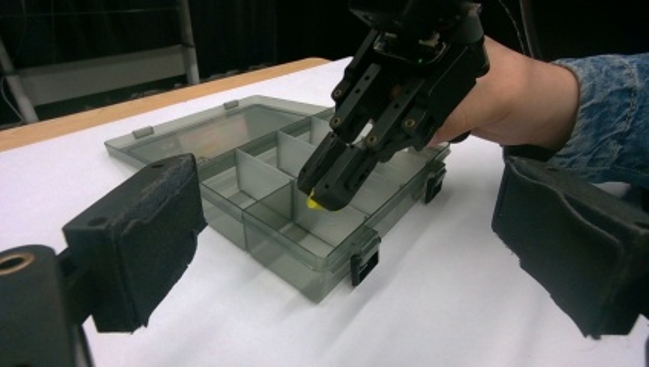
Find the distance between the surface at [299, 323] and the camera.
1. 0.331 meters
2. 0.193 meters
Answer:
2
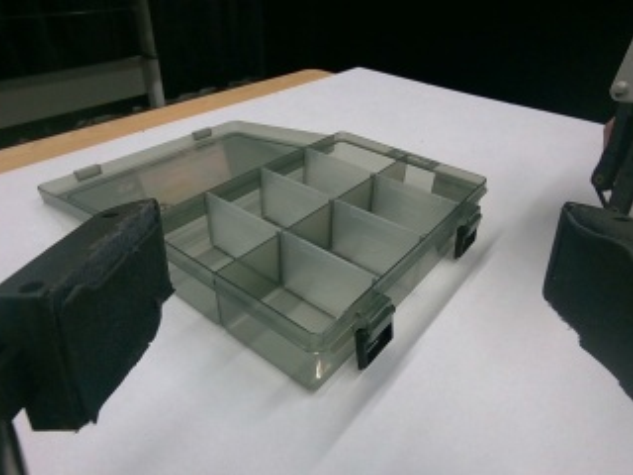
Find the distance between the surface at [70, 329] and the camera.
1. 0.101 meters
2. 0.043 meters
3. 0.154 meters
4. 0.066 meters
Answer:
4
